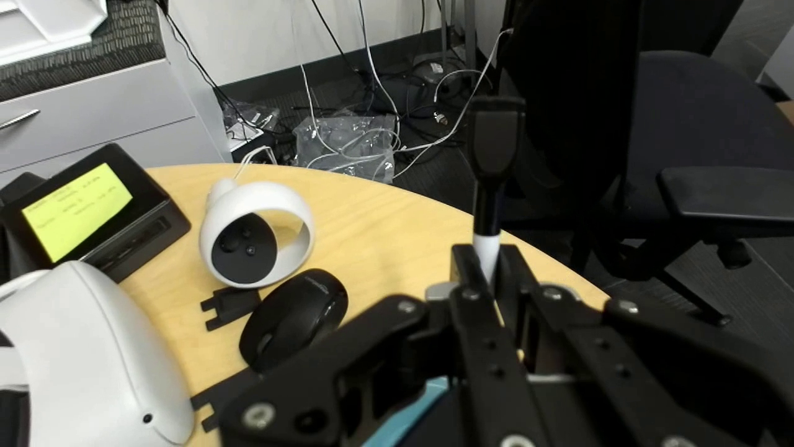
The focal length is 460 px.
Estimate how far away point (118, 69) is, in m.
0.934
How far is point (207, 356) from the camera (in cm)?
36.9
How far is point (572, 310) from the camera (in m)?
0.120
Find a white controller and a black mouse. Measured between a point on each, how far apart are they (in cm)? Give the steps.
White controller: at (244, 248), depth ~ 39.4 cm
Black mouse: at (294, 316), depth ~ 35.3 cm
Offset across the image ~ 7.3 cm
Depth offset = 39.4 - 35.3 = 4.1 cm
Distance = sqrt(offset across the image**2 + depth offset**2) = sqrt(7.3**2 + 4.1**2) = 8.4 cm
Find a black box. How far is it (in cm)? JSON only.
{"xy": [149, 229], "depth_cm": 40.4}
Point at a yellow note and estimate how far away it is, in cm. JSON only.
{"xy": [78, 212], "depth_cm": 39.8}
